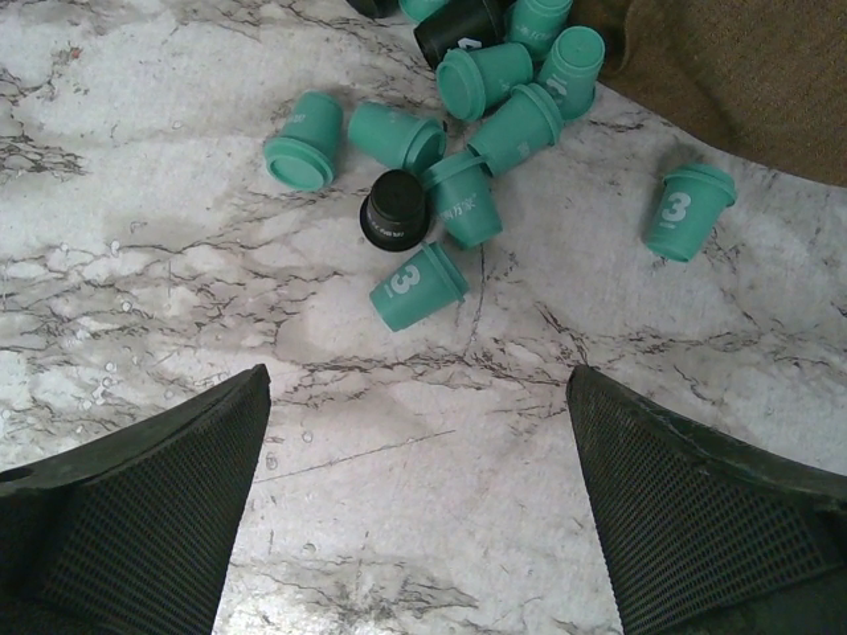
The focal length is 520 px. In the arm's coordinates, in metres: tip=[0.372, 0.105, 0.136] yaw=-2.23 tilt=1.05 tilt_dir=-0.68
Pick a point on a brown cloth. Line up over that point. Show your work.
Brown cloth: at (748, 73)
Going straight down, the gripper lands at: (410, 396)
Error right in the picture ≈ 0.151 m
Error up in the picture ≈ 0.140 m
Picture right, in the arm's axes = (cos(yaw), sin(yaw)) = (cos(-2.23), sin(-2.23)) = (-0.612, -0.790)
Picture up, in the arm's axes = (-sin(yaw), cos(yaw)) = (0.790, -0.612)
Move = error right × picture right + error up × picture up = 0.151 × (-0.612, -0.790) + 0.140 × (0.790, -0.612) = (0.018, -0.205) m
Goal = tip + move = (0.372, 0.105) + (0.018, -0.205) = (0.390, -0.100) m
Distance to move = √(0.018² + (-0.205)²) = 0.206 m
Already lined up (within 0.02 m)? 0.206 ≥ 0.02, so no
